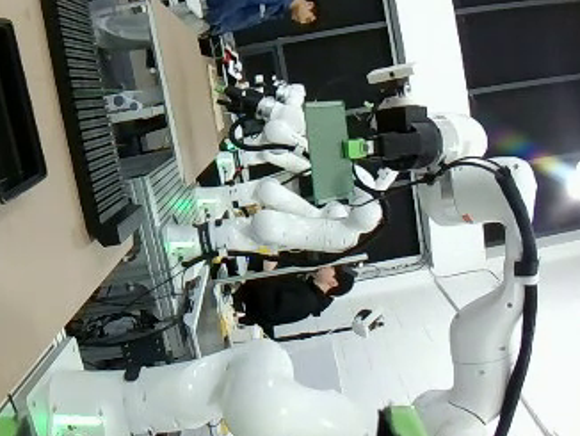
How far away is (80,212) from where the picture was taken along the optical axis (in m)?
0.897

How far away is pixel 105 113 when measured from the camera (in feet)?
3.389

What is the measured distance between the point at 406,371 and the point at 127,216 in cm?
313.2

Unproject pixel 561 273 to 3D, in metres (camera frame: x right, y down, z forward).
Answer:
(2.218, 0.437, 4.916)

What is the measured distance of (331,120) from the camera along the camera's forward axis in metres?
0.780

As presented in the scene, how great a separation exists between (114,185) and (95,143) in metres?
0.101

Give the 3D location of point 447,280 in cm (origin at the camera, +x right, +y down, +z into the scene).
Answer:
(126.1, 48.9, 501.2)

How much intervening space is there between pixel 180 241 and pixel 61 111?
1.238m

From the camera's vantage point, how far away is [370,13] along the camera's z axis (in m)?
4.967

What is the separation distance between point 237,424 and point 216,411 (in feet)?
0.258

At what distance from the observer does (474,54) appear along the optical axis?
4.915 m

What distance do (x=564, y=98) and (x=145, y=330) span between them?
4.235 m

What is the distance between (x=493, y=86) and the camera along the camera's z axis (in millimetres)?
4975

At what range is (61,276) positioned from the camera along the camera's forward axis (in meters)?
0.786

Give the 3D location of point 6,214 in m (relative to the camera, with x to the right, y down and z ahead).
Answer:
(-0.306, -0.004, 0.649)

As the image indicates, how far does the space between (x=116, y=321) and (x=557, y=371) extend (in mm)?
2873

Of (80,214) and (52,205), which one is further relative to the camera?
(80,214)

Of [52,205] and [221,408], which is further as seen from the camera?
[221,408]

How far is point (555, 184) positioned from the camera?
5.180 meters

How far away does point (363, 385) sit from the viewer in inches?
149.68
